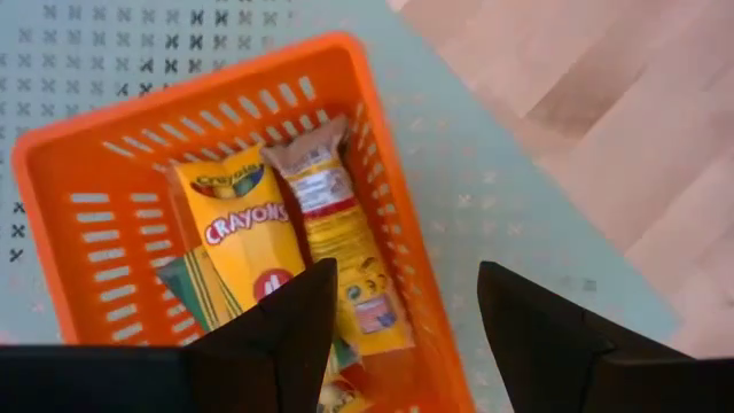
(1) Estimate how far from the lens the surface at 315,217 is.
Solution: 0.134m
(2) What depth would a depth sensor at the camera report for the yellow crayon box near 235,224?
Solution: 0.130m
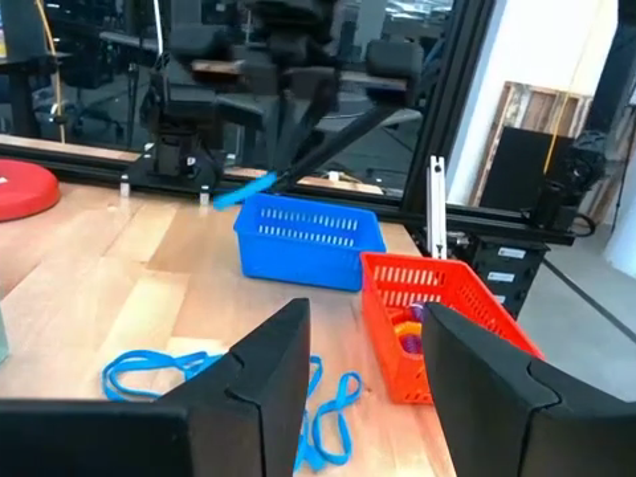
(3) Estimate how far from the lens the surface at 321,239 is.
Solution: 0.528m
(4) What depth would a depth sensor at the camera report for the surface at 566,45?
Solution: 2.805m
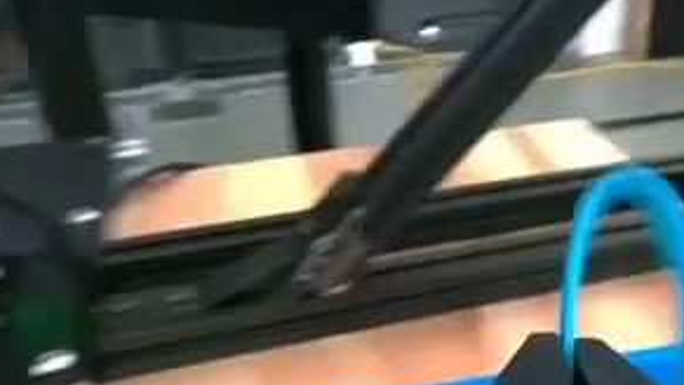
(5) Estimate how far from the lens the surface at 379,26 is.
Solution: 0.632m
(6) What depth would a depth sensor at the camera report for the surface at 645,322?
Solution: 0.297m
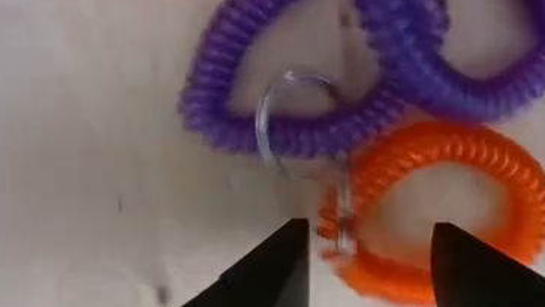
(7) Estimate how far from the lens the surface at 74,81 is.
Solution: 0.110m
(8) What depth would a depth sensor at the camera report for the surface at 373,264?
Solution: 0.112m
